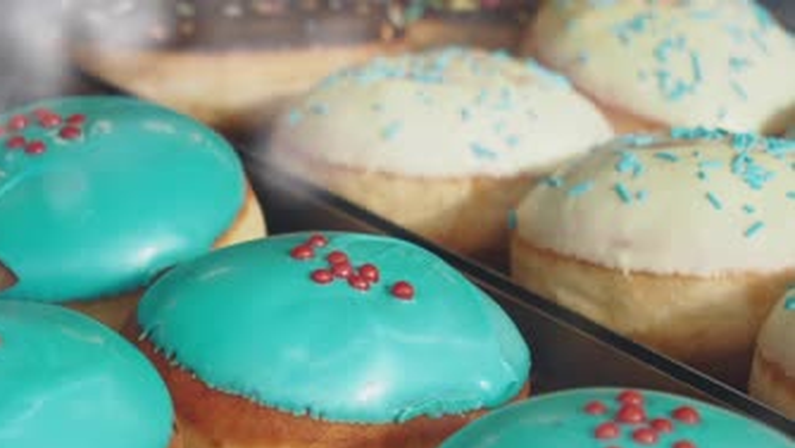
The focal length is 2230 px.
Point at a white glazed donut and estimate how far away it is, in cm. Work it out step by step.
Position in the image: (439, 139)
Edge pixels: (274, 144), (610, 134)
Size in the image = √((610 - 274)² + (144 - 134)²) = 336 px
True size ≈ 9.4 cm
Depth = focal length · true size / size in the image = 2230 · 9.4 / 336 = 62.4 cm
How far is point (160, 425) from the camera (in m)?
0.469
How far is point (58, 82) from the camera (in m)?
0.674
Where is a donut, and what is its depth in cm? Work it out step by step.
Position in the image: (327, 353)
Edge pixels: (141, 349), (527, 363)
Size in the image = √((527 - 141)² + (363 - 349)²) = 386 px
True size ≈ 8.5 cm
Depth = focal length · true size / size in the image = 2230 · 8.5 / 386 = 49.1 cm
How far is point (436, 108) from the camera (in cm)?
62.6
